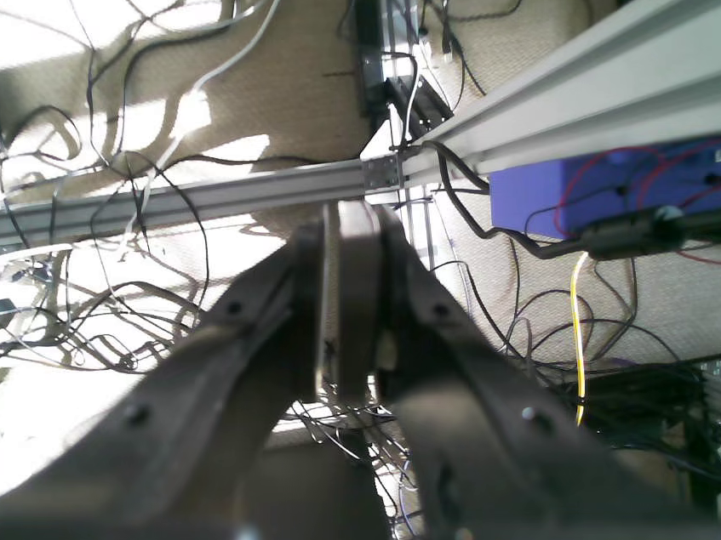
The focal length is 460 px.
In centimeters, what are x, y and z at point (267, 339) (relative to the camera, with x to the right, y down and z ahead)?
(-1.7, 1.3, 8.2)

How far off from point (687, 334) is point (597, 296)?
8.74 inches

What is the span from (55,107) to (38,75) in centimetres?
5.9

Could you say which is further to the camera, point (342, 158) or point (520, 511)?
point (342, 158)

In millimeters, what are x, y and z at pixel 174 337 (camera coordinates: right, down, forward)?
(-354, 127, 861)

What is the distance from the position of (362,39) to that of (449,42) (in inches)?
7.24

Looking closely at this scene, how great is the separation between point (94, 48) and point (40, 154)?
0.20 meters

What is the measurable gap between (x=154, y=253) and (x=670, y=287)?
3.437 ft

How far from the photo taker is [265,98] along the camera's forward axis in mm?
796

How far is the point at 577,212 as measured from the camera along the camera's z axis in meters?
0.22

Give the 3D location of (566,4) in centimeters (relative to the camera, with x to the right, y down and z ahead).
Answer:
(38.2, -49.4, 87.3)

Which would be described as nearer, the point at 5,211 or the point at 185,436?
the point at 185,436

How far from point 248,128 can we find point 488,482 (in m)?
0.82

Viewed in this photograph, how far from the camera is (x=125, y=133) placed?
2.570 feet

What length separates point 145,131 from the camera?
786 mm

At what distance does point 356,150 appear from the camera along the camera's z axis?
0.82 metres

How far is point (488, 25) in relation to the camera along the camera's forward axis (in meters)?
0.87

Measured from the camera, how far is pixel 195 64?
2.549 ft

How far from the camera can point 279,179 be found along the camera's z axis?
0.79 meters

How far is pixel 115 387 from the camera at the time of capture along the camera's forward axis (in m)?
0.86

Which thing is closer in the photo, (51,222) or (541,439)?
(541,439)
